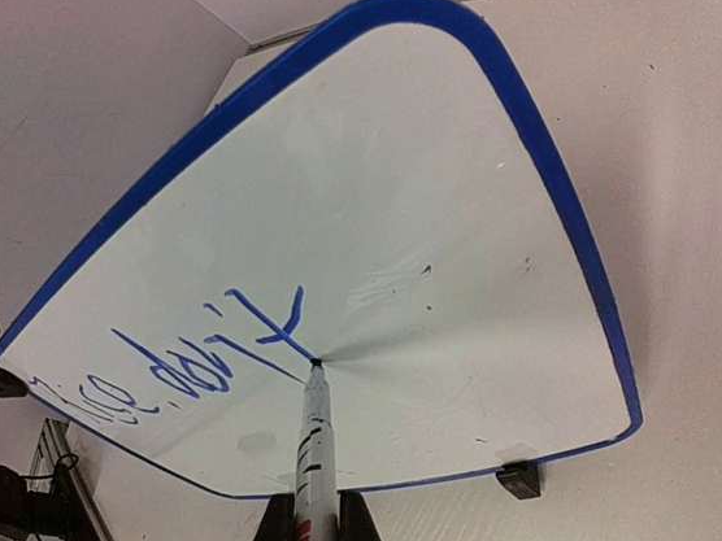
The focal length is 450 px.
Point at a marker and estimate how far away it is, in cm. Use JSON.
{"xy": [314, 456], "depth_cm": 10.8}
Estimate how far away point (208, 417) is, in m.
0.202
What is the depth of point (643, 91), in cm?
23.0
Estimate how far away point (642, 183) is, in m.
0.218
